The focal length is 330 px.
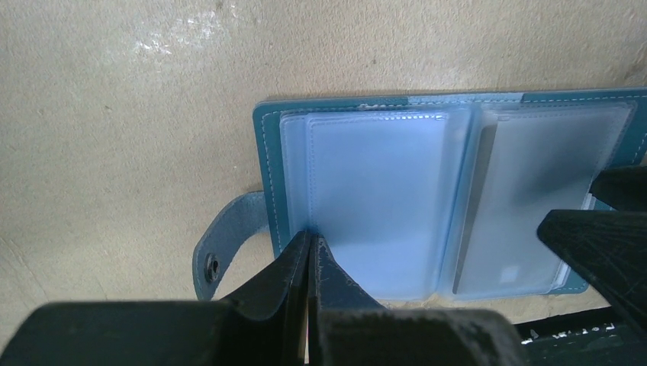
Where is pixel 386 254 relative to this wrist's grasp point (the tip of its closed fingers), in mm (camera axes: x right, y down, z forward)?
(35, 7, 4)

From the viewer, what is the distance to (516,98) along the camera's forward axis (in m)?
0.12

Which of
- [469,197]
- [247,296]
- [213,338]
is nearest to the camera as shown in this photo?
[213,338]

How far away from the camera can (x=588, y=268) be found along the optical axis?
0.11 meters

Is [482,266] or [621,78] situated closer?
[621,78]

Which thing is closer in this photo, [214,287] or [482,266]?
[214,287]

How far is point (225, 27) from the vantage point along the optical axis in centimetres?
11.3

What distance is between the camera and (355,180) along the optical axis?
0.440ft

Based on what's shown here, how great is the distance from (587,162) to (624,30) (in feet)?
0.16

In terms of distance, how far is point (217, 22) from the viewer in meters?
0.11

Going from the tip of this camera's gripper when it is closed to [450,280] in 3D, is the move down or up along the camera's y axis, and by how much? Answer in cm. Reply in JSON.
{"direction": "down", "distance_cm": 2.3}

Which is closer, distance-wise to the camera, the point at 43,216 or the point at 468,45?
the point at 468,45

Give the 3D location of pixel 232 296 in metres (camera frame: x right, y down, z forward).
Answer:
(-0.023, 0.026, 0.078)

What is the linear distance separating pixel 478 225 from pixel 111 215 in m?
0.17

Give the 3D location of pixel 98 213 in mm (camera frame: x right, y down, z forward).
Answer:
(-108, 13, 153)

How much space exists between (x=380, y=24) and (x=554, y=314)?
191 millimetres

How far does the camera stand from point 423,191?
0.447ft

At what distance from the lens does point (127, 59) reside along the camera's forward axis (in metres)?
0.12

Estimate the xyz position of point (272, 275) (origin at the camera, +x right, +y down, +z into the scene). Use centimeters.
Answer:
(-1.6, 2.5, 9.3)

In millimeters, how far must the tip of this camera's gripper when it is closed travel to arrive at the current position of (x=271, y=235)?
18

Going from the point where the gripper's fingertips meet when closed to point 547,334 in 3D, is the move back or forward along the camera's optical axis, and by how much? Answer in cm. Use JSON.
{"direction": "forward", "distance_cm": 4.8}

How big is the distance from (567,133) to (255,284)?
128 millimetres

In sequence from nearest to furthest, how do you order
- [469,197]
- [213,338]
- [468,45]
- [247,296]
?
1. [213,338]
2. [247,296]
3. [468,45]
4. [469,197]

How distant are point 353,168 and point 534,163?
0.238 feet

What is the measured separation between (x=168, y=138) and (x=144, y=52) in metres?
0.03

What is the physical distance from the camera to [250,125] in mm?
131

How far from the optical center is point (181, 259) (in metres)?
0.17
